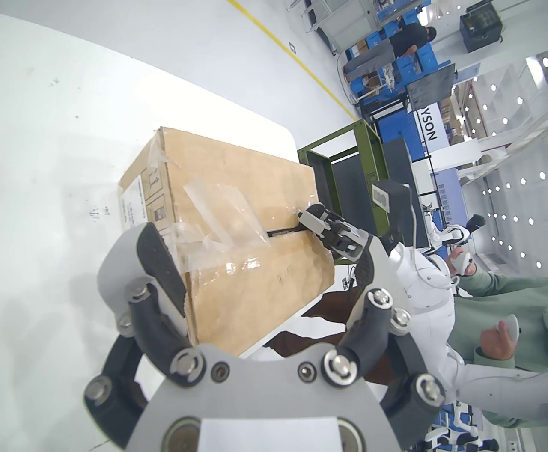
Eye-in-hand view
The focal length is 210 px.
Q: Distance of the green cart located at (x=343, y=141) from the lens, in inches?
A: 117.1
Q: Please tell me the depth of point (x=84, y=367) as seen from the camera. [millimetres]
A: 232
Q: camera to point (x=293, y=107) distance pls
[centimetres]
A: 213.9
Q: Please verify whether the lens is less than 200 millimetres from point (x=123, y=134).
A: no
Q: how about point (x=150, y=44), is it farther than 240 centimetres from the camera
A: no
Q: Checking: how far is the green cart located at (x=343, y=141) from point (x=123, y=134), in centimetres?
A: 319.1
